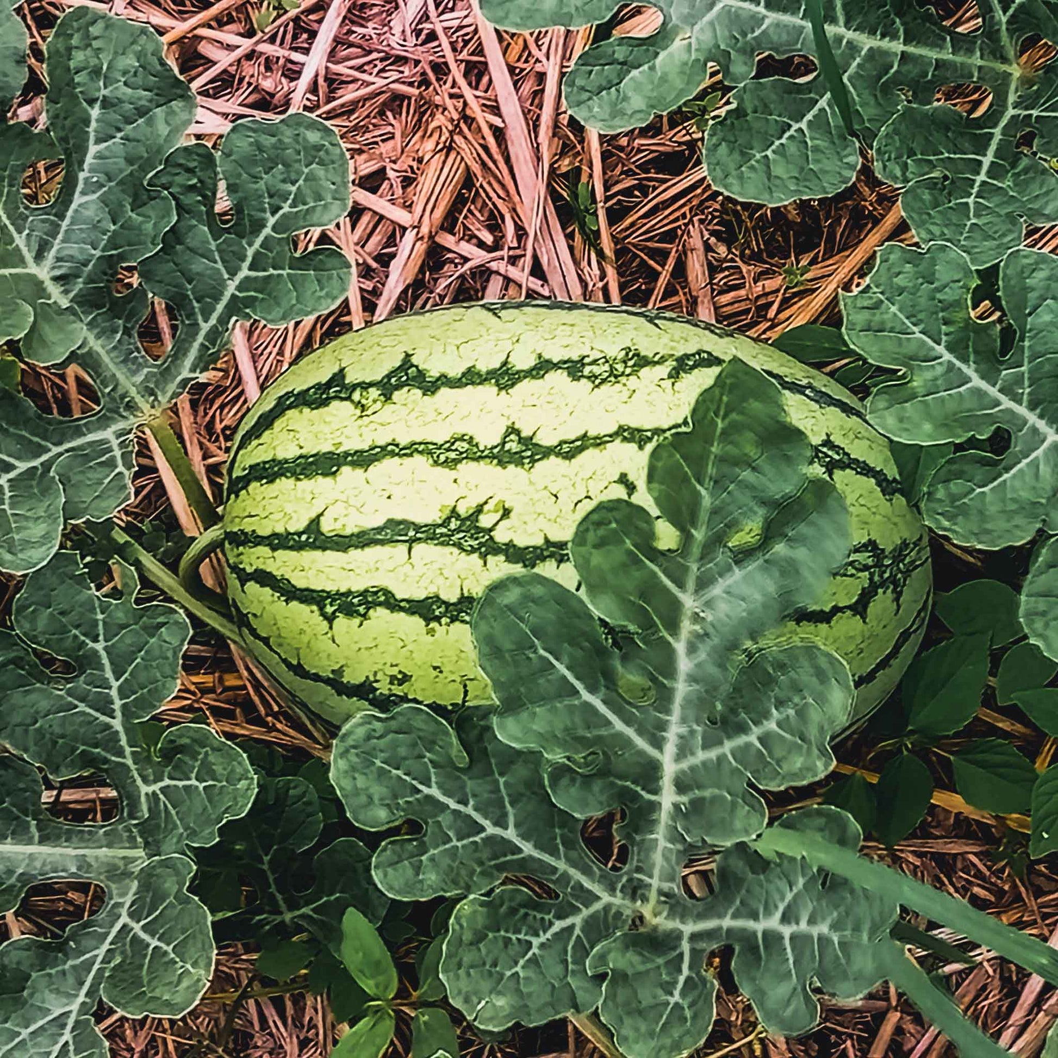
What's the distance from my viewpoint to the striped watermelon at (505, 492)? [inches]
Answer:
About 32.2 inches.
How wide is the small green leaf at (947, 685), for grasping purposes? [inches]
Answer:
About 1.4 inches.
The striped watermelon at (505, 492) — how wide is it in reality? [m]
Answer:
About 0.162 meters.
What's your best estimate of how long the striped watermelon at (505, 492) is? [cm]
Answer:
About 27.6 centimeters.
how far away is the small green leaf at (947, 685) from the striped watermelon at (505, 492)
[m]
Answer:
About 0.223 meters.
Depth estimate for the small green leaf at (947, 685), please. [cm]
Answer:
About 89.2 centimeters.
